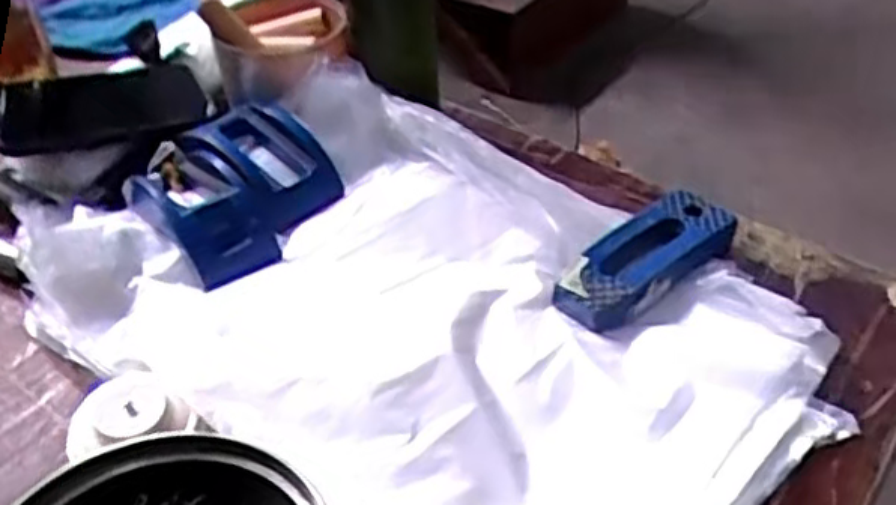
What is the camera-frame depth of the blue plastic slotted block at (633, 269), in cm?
59.7
